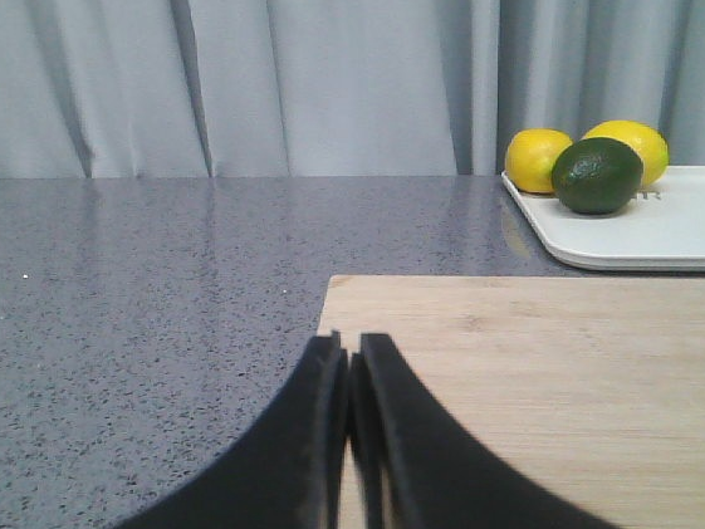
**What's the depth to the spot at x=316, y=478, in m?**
0.072 m

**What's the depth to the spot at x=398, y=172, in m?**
0.696 m

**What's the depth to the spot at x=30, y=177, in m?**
0.708 m

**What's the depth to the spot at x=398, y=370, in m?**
0.105 m

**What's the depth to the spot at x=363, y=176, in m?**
0.700 m

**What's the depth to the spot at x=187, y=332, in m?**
0.356 m

